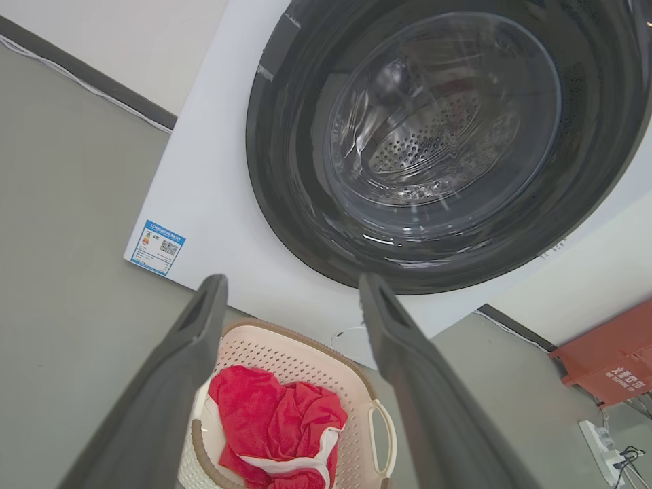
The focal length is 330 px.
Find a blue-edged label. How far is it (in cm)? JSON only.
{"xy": [159, 245], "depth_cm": 57.1}
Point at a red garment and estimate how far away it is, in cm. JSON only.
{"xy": [276, 416], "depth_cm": 51.6}
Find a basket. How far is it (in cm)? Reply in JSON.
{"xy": [261, 345], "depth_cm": 56.4}
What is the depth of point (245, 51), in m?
0.381
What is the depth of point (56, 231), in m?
0.595
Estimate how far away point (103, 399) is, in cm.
45.7
